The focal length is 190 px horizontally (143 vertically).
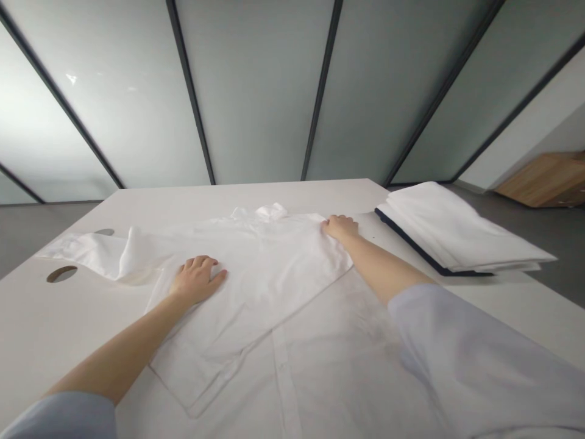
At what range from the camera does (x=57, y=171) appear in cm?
143.5

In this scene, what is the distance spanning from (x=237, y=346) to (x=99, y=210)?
78.2 cm

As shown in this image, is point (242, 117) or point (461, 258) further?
point (242, 117)

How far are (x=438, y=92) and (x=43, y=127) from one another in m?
3.203

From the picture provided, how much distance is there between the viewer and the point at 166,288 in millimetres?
362

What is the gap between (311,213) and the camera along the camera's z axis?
2.255 feet

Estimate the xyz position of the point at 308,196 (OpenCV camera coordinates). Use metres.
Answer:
(0.061, -0.128, 0.819)

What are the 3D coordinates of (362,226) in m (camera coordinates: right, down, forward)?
(0.214, 0.031, 0.664)

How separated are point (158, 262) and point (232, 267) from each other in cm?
19.0

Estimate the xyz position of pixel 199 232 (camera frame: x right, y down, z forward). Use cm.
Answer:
(-28.5, 5.3, 53.5)

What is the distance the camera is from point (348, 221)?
59.8 centimetres

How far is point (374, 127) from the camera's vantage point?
1886mm

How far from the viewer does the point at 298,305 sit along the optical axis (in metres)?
0.374

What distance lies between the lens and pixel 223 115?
1575mm

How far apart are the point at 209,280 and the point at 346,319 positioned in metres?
0.281

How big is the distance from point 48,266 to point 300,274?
0.653 m

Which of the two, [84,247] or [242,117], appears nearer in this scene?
[84,247]

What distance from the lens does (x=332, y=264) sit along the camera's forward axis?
0.487 m

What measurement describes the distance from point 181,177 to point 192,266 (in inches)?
70.82

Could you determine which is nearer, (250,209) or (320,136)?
(250,209)

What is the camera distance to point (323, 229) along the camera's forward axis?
1.970ft
